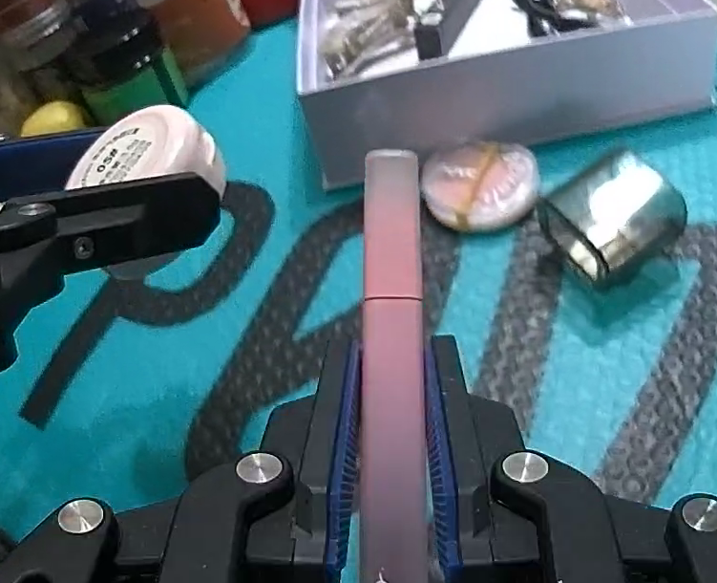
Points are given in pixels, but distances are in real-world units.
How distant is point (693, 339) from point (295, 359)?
0.515 feet

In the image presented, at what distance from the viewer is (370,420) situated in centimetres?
11.1

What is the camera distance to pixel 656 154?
259 millimetres

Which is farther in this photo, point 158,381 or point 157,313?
point 157,313

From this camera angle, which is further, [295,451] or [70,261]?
[70,261]

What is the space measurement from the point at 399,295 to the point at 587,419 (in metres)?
0.106

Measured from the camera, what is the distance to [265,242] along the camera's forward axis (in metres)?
0.288

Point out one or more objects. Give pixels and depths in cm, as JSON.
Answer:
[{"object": "long pink tube", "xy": [391, 405], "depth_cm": 11.2}]

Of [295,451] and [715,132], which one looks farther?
[715,132]

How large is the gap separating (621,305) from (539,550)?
0.166m

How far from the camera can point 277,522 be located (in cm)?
7.8

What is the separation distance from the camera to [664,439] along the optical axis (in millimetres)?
177

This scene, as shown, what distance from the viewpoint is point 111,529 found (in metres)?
0.071

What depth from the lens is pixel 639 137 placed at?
269mm

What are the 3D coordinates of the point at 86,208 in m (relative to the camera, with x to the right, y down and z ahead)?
(-0.061, -0.016, 0.120)

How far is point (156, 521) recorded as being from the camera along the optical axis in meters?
0.077

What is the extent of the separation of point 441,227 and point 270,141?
0.135 m

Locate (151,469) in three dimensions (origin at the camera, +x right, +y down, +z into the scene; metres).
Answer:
(-0.082, 0.073, 0.218)
